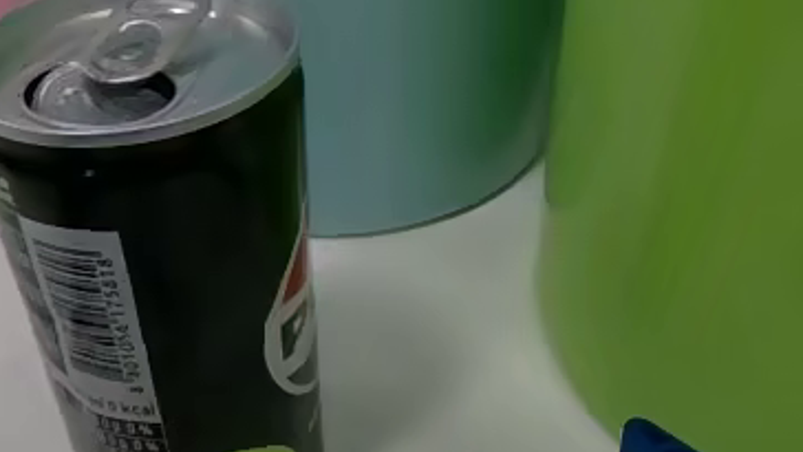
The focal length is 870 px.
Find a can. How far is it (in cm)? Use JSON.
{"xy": [146, 186], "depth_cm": 11.7}
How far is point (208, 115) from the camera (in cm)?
11.7
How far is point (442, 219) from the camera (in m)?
0.258
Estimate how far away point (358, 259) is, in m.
0.246
